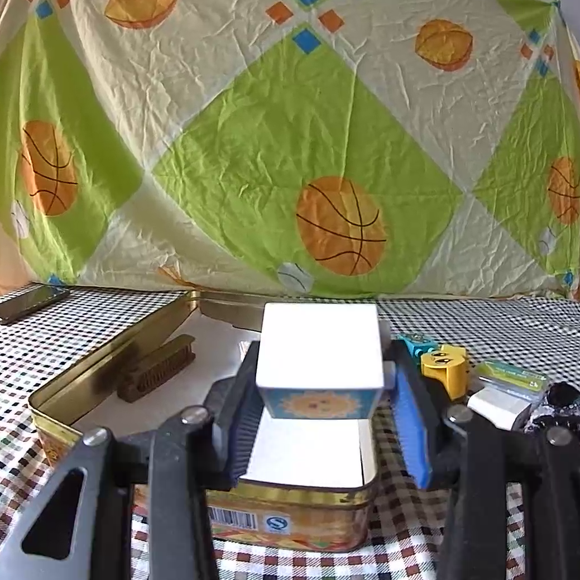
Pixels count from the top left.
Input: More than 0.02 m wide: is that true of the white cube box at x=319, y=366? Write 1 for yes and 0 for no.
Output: 1
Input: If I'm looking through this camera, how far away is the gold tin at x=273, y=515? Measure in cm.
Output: 11.9 cm
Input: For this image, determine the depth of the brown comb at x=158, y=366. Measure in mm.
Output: 250 mm
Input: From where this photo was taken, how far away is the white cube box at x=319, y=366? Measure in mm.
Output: 99 mm
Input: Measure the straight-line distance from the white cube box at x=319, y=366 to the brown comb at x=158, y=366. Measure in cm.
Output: 21.1 cm
